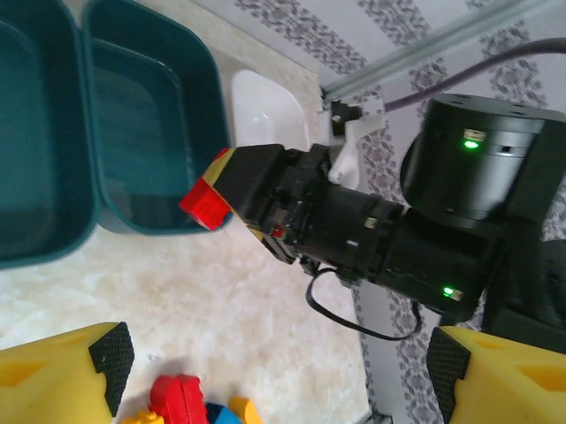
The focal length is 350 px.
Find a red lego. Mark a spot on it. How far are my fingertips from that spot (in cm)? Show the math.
Where the fingertips would meet: at (280, 341), depth: about 9.4 cm
Red lego: at (175, 397), depth: about 34.3 cm
Ahead = object depth - fingertip depth = 34.3 - 9.4 = 24.9 cm
Right of the fingertips: about -10.2 cm
Down from the fingertips: about 14.8 cm
Straight-line distance = sqrt(ahead^2 + right^2 + down^2) = sqrt(24.9^2 + (-10.2)^2 + 14.8^2) = 30.7 cm
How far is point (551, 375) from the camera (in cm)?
7.0
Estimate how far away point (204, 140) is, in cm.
43.9
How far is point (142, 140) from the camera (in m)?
0.405
